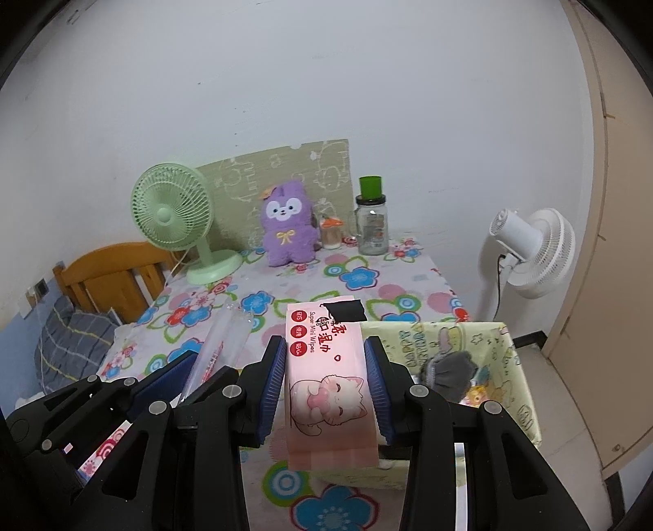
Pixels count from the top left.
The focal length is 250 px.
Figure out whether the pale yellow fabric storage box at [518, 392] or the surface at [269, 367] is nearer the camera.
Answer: The surface at [269, 367] is closest.
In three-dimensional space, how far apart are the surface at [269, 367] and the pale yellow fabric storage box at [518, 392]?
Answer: Approximately 21.9 cm.
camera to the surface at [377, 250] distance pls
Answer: Roughly 60.0 cm.
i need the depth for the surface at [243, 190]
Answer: I'd say 66.7 cm.
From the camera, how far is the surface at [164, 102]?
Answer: The camera is 49.9 cm from the surface at [164, 102].
